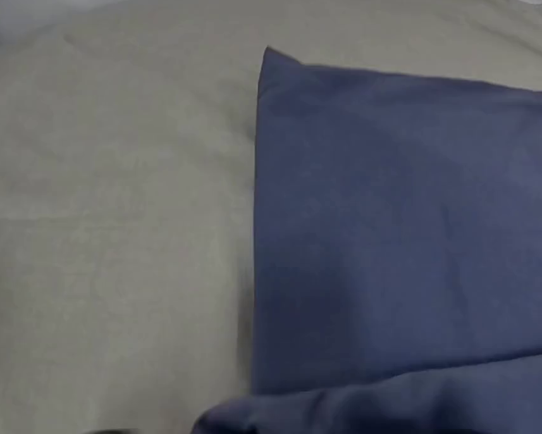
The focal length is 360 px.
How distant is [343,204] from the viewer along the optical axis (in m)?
0.18

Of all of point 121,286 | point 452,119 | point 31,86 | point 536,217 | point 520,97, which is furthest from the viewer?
point 31,86

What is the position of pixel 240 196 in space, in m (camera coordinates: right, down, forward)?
(-0.015, -0.010, 0.181)

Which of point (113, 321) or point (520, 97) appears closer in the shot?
point (113, 321)

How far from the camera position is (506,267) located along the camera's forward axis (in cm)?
16.5

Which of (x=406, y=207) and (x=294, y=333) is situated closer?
(x=294, y=333)

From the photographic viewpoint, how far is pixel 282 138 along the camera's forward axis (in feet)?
0.66

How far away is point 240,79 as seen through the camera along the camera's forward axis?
0.28 meters

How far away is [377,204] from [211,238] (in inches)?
3.67

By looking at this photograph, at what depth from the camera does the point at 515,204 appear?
0.19m

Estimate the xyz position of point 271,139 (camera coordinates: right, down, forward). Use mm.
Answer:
(0, -44, 203)

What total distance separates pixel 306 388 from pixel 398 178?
5.64 inches

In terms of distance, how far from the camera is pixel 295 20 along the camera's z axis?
0.39 metres

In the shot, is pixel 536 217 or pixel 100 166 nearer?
pixel 536 217

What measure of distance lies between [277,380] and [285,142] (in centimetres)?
13.1

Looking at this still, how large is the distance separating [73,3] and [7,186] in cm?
90.8

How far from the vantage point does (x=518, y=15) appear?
470 mm

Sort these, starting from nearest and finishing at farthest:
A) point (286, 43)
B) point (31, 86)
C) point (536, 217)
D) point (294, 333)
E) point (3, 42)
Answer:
1. point (294, 333)
2. point (536, 217)
3. point (286, 43)
4. point (31, 86)
5. point (3, 42)

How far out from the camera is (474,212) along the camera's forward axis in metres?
0.19

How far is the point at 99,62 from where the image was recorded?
0.37m

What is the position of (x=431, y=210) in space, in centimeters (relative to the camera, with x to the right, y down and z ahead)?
(9.1, -0.5, 19.3)

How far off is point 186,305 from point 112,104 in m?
0.21

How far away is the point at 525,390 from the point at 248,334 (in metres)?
0.12
